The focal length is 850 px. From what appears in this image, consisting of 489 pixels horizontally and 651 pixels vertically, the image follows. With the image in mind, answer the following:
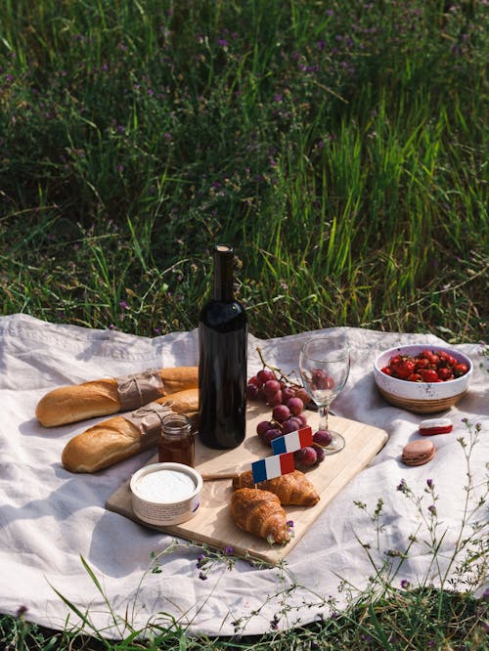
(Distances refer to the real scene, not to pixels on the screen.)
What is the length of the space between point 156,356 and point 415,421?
1113 mm

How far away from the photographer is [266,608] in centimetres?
236

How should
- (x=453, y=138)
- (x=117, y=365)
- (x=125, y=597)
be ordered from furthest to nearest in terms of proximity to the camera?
(x=453, y=138) > (x=117, y=365) > (x=125, y=597)

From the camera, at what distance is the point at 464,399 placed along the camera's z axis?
11.0ft

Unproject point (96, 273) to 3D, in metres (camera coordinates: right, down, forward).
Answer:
(-0.69, -0.25, 3.98)

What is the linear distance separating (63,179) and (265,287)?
1.53 meters

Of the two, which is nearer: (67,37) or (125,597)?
(125,597)

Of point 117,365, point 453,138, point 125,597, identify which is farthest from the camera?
point 453,138

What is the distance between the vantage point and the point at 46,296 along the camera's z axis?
405 centimetres

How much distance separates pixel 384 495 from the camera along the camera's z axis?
2.68 meters

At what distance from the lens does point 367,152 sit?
4730mm

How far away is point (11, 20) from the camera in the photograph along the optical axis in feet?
16.6

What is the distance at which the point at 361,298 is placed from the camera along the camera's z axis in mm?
4129

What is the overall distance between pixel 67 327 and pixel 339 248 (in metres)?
1.32

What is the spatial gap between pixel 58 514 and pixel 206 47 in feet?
9.67

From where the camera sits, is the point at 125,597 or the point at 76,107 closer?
the point at 125,597

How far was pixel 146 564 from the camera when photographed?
8.35ft

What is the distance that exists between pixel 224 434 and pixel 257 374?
37 centimetres

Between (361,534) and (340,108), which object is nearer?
(361,534)

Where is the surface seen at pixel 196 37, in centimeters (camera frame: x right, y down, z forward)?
(-28, -165, 488)

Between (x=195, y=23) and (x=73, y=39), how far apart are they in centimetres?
70

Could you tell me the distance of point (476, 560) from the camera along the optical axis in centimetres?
248

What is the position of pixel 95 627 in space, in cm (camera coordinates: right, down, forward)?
(-40, 82, 230)
